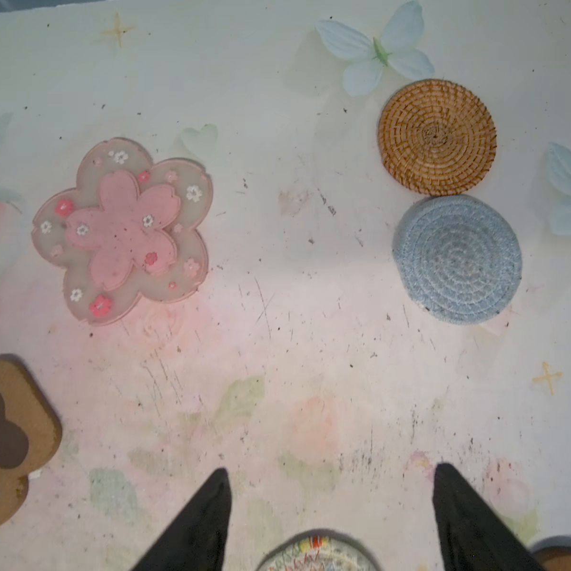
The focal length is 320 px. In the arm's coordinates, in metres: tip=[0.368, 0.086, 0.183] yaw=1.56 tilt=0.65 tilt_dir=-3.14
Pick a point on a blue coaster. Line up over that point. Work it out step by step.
Blue coaster: at (457, 266)
Where the gripper would land: (327, 402)
Gap right in the image ≈ 0.113 m
Gap up in the image ≈ 0.108 m
Image right, in the arm's axes = (cos(yaw), sin(yaw)) = (cos(1.56), sin(1.56)) = (0.011, 1.000)
Image up, in the arm's axes = (-sin(yaw), cos(yaw)) = (-1.000, 0.011)
Move = gap right · image right + gap up · image up = 0.113 · (0.011, 1.000) + 0.108 · (-1.000, 0.011) = (-0.107, 0.114) m
Target = tip + move = (0.368, 0.086) + (-0.107, 0.114) = (0.261, 0.200) m
Length of the move = √((-0.107)² + 0.114²) = 0.156 m
Already lined up (within 0.02 m)? 0.156 ≥ 0.02, so no
